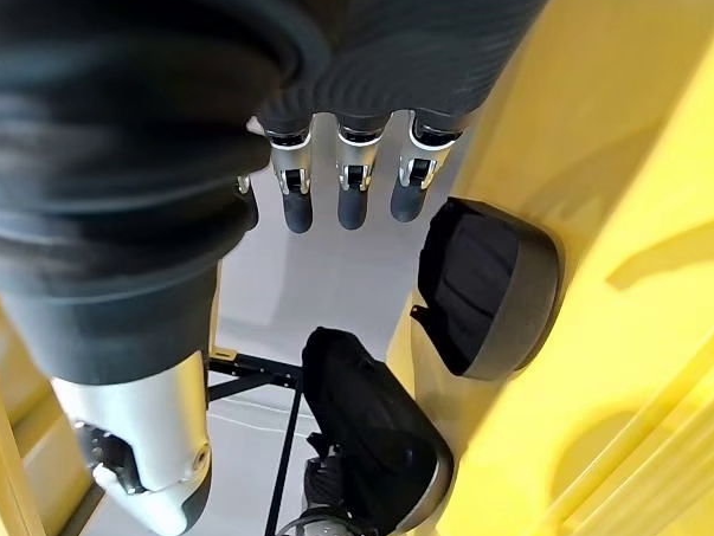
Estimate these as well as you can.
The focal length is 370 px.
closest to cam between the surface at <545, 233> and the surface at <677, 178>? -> the surface at <677, 178>
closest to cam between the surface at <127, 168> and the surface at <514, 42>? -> the surface at <127, 168>
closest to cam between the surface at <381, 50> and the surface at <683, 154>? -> the surface at <381, 50>
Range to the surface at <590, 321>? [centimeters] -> about 27.6cm
